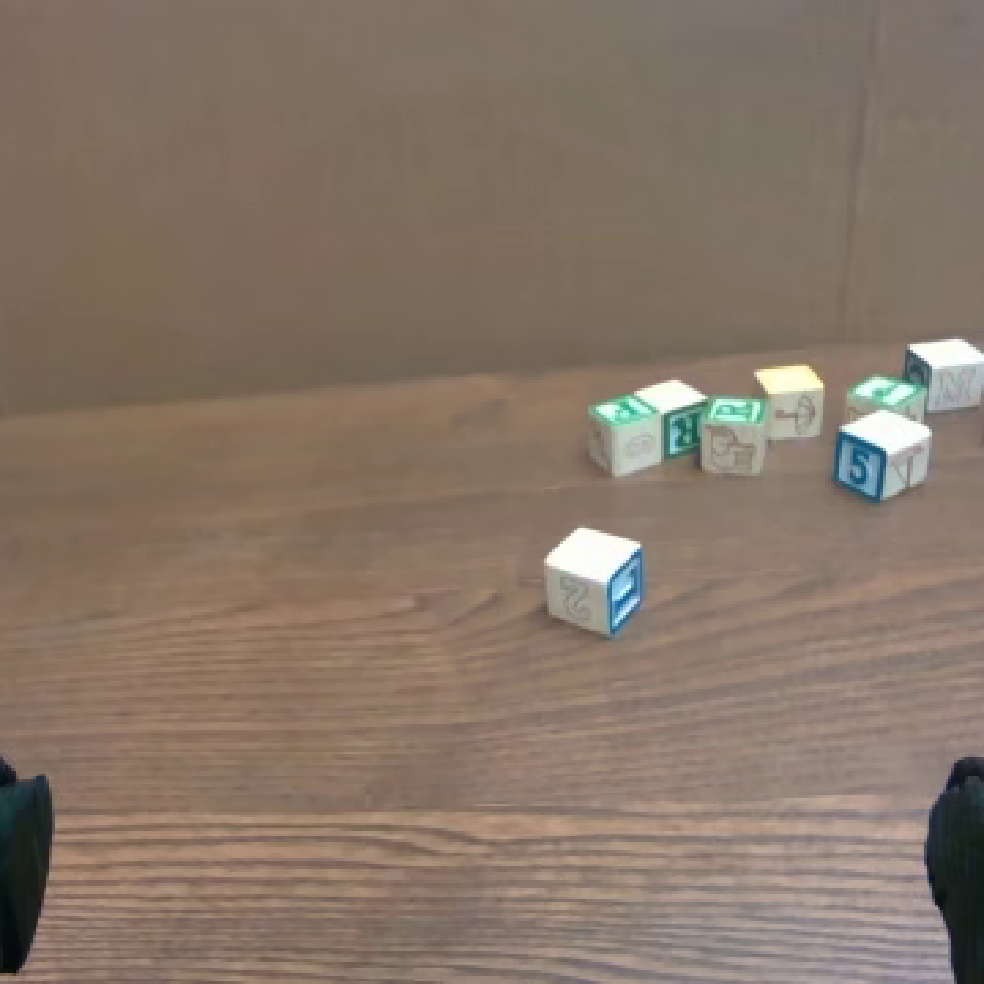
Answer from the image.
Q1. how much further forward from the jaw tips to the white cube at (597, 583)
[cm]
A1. 23.1 cm.

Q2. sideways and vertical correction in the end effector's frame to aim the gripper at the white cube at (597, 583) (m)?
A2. Right 0.056 m, then down 0.115 m.

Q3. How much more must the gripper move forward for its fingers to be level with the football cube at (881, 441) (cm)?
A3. 31.0 cm.

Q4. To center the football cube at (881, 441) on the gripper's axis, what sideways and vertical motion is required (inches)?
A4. Right 7.8 in, then down 3.4 in.

